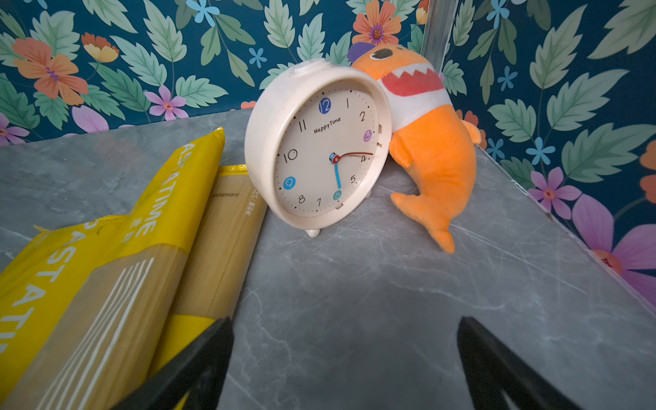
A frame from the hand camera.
**During a left-to-right gripper sweep in the camera's view, is the orange shark at (431, 147) reached before or after the gripper's present spot?
1: before
2: after**
2

**Looking at a see-through print of this image from behind, is the orange shark at (431, 147) to the left or right of the alarm clock at (319, 123)?
1: left
2: right**
1

